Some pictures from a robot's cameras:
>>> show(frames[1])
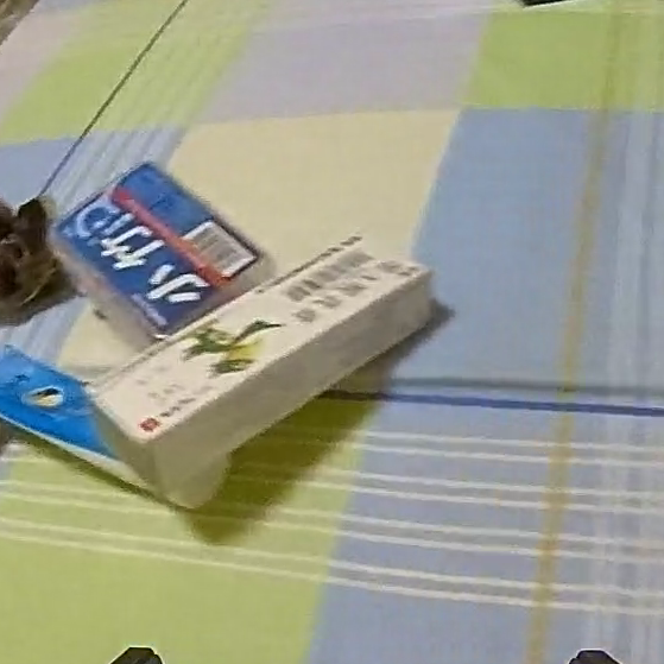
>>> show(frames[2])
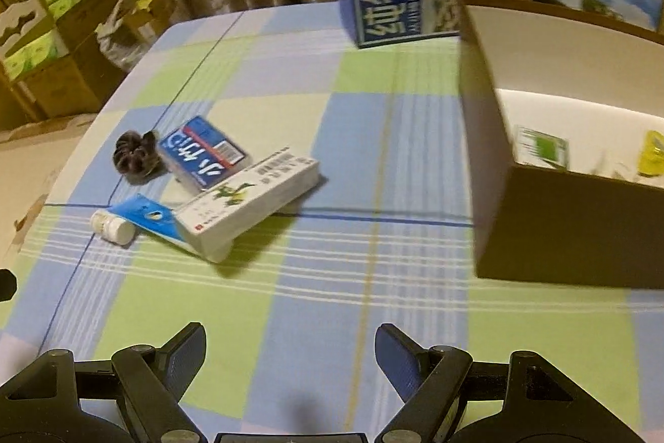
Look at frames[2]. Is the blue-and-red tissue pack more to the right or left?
Left
